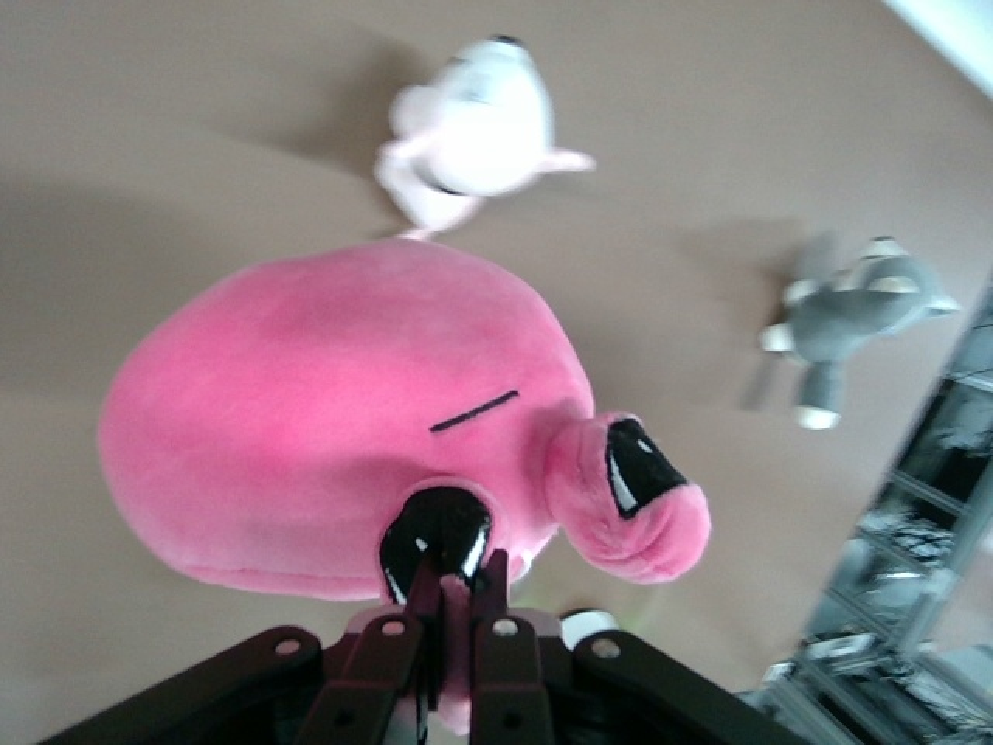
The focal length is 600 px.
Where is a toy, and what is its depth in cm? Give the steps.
Pixel: (474, 131)
Opposite edges: (442, 69), (496, 195)
Apparent size = √((496 − 442)² + (195 − 69)²) = 137 px
Physical size ≈ 9.6 cm
Depth = focal length × physical size ÷ apparent size = 600 × 9.6 ÷ 137 = 42.0 cm
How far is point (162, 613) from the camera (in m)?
0.618
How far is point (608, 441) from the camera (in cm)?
16.7
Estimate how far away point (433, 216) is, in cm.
54.3
